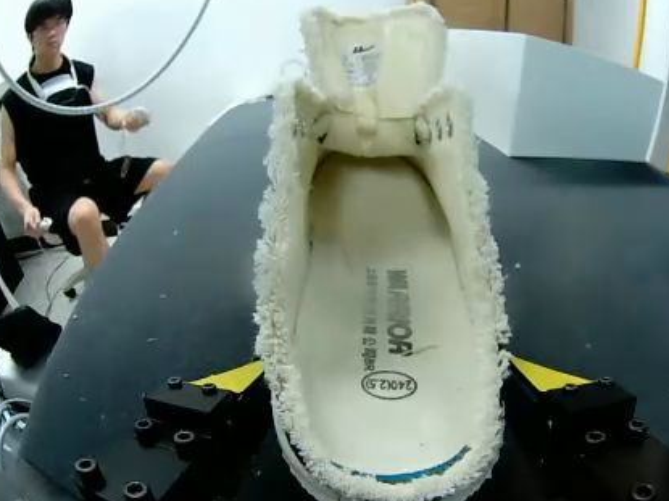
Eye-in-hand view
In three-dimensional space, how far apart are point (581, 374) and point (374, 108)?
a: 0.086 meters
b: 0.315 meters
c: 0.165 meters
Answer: c
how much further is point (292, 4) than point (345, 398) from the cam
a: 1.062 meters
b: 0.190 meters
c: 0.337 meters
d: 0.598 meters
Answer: a
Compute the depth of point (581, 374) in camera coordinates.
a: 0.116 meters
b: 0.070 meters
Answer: a
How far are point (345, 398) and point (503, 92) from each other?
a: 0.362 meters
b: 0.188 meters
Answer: a
